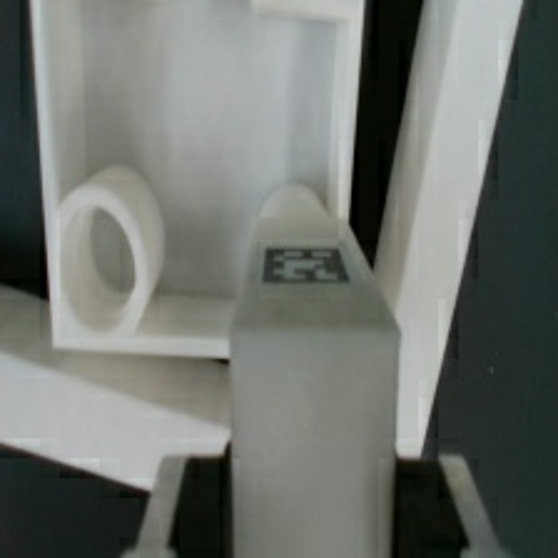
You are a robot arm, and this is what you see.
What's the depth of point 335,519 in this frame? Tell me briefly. Looking through the camera, point 335,519 is about 2.9 in away.
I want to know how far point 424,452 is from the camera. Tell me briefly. By my estimate, point 424,452 is 7.3 in from the camera.
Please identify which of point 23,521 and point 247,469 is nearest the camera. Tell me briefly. Depth-wise, of point 23,521 and point 247,469, the nearer is point 247,469.
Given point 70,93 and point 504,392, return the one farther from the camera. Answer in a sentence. Between point 70,93 and point 504,392, the one lying at greater depth is point 504,392.
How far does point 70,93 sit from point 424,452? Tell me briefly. The distance from point 424,452 to point 70,93 is 6.7 in.
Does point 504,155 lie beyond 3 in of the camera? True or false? true
